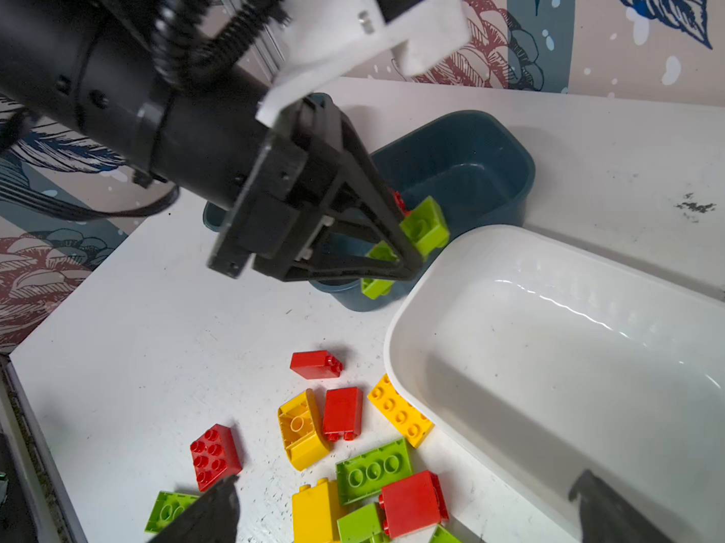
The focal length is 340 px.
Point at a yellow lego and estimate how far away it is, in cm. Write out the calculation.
Position in the image: (409, 421)
Edges: (375, 386), (425, 437)
Size in the image = sqrt((425 - 375)^2 + (437 - 386)^2) = 71 px
Real size ≈ 6.2 cm
Distance = focal length * real size / size in the image = 340 * 6.2 / 71 = 29.7 cm
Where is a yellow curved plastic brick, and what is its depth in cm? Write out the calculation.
Position in the image: (318, 510)
Edges: (292, 518), (343, 514)
Size in the image = sqrt((343 - 292)^2 + (518 - 514)^2) = 51 px
Real size ≈ 3.9 cm
Distance = focal length * real size / size in the image = 340 * 3.9 / 51 = 26.0 cm
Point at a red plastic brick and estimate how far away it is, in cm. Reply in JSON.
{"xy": [213, 448], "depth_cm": 32.8}
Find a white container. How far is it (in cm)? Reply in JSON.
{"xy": [575, 366], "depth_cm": 28.3}
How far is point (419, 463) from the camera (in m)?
0.28
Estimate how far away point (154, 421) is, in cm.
39.1
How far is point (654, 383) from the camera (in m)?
0.26
